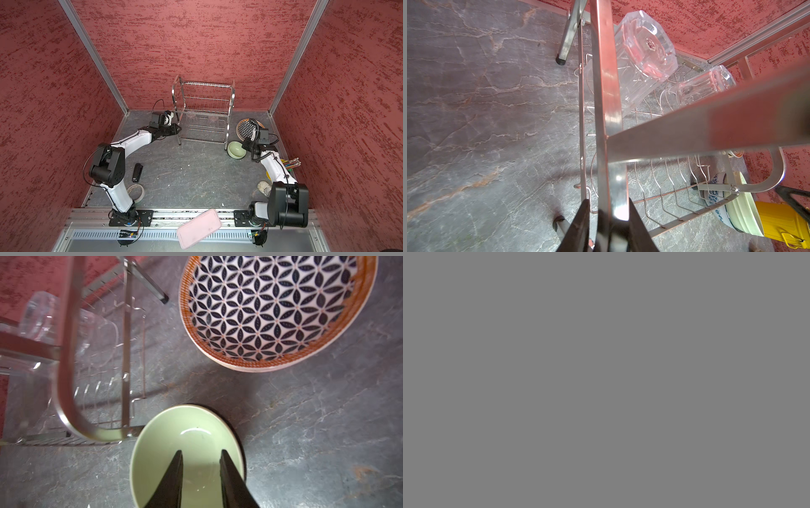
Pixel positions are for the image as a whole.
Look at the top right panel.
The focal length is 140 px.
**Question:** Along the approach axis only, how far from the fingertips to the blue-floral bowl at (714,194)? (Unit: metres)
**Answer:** 0.152 metres.

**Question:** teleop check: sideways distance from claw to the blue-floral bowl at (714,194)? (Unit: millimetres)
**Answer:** Right by 241 millimetres.

